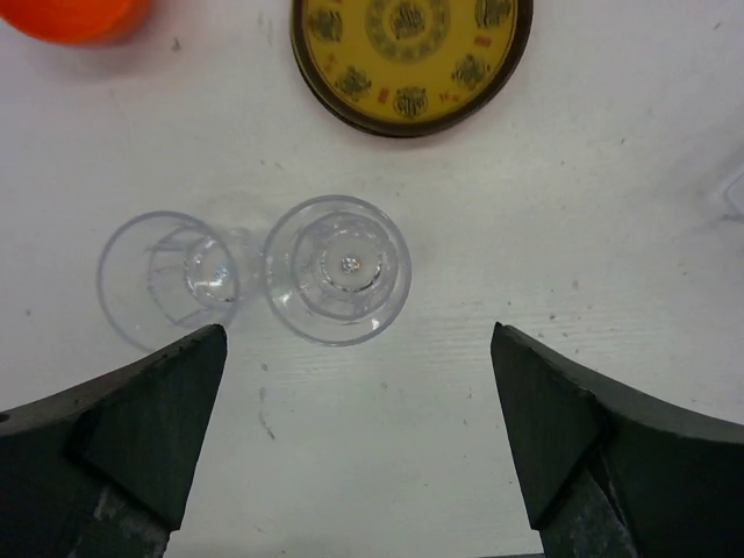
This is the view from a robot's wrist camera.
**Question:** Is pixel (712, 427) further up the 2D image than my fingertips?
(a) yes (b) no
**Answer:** b

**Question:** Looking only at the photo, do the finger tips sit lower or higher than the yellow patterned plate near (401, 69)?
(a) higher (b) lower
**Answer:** b

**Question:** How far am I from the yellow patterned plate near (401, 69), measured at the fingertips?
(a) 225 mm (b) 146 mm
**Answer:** a

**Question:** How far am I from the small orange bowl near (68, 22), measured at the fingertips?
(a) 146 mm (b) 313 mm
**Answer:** b

